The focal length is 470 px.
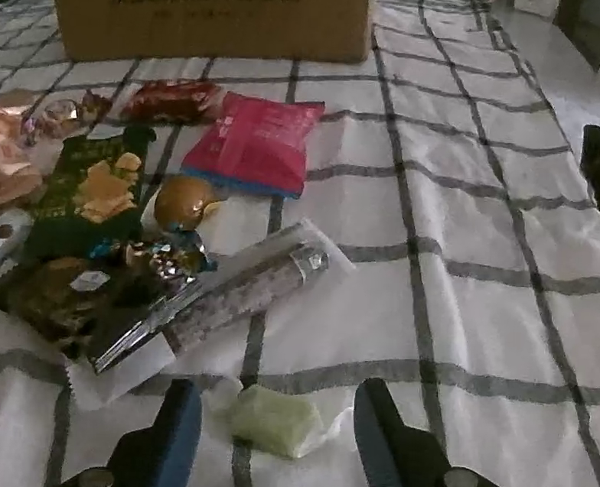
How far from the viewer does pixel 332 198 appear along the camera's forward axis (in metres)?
0.212

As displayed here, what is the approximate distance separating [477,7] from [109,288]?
0.479 meters

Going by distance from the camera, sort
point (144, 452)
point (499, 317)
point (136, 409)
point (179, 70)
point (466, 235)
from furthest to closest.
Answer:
point (179, 70), point (466, 235), point (499, 317), point (136, 409), point (144, 452)

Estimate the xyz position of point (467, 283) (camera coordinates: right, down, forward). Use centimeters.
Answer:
(6.7, 1.5, 17.9)

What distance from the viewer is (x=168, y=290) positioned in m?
0.139

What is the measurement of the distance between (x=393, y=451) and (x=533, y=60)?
2.666 metres

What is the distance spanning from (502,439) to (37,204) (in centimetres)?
22.0

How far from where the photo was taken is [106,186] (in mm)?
196

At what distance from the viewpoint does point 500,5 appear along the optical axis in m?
2.906

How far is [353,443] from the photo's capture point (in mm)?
134

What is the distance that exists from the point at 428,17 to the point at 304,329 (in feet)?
1.206

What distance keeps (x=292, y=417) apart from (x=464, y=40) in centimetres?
35.5

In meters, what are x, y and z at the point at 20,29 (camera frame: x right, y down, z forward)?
(-0.304, -0.241, 0.416)

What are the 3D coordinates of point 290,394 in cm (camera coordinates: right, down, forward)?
(-0.3, 4.8, 14.5)

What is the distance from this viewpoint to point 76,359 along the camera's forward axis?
12.7 cm

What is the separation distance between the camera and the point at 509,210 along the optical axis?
8.22 inches

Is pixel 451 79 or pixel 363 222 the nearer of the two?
pixel 363 222

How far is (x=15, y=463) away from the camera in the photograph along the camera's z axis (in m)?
0.118

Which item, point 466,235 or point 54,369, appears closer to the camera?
point 54,369

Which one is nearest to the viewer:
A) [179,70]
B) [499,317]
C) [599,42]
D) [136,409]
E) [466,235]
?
[136,409]

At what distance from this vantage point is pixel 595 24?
230.7cm

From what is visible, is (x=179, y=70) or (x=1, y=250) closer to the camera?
(x=1, y=250)

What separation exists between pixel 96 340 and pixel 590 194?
0.765 ft
